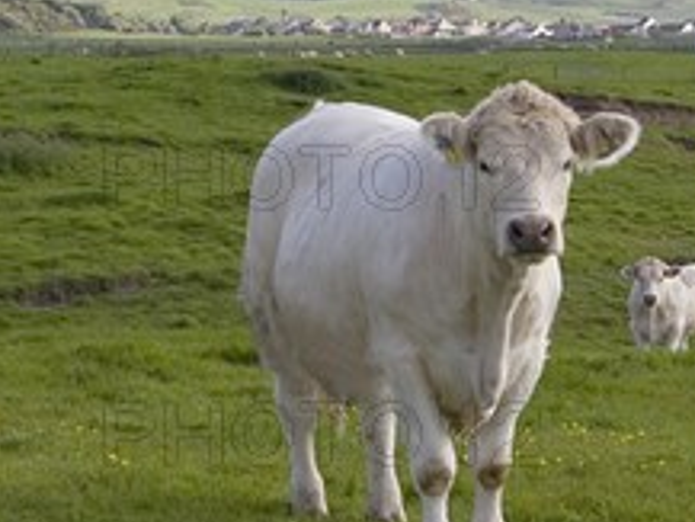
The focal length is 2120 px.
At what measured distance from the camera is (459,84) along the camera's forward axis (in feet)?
169

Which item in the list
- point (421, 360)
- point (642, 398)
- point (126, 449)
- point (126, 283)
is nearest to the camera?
point (421, 360)

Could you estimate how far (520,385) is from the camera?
12.7 meters

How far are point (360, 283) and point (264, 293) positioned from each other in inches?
57.0

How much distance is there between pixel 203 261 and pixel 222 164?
7845mm

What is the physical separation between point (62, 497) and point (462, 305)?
11.0ft

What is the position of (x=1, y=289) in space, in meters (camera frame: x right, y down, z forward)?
(-4.60, 0.38, 28.38)

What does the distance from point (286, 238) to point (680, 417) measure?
7124 mm

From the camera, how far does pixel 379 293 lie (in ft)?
41.8

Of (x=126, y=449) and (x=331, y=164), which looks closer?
(x=331, y=164)

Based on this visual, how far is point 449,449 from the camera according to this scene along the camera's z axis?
40.7ft

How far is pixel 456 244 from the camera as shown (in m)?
12.5

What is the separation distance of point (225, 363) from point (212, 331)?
152 inches

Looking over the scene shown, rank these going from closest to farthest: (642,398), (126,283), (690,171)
(642,398)
(126,283)
(690,171)

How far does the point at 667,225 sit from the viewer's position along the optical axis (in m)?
35.3

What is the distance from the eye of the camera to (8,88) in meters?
47.2

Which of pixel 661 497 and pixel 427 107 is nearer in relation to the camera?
pixel 661 497

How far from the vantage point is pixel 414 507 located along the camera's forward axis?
1469 centimetres

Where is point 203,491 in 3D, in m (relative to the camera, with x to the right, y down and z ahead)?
(-0.99, 1.59, 14.68)

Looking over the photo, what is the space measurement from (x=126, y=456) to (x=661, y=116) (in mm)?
29703

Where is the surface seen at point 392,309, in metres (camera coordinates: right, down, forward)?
(0.27, 0.29, 12.65)

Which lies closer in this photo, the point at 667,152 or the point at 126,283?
the point at 126,283

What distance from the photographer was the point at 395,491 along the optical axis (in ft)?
45.3
